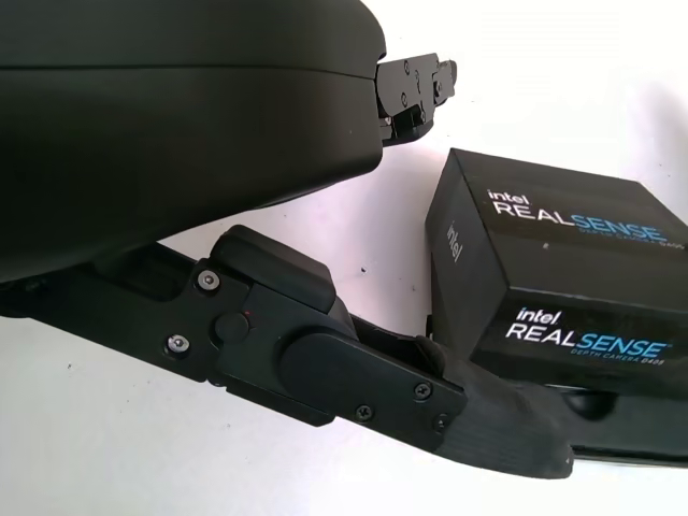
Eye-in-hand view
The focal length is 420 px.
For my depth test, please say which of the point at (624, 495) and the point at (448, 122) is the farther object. the point at (448, 122)
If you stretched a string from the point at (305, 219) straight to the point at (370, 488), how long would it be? 12.0 cm
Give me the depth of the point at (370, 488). 16.6 cm
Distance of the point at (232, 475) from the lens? 16.2 cm
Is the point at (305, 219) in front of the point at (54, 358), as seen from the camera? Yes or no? no
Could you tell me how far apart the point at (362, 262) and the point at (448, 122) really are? 10.0 cm
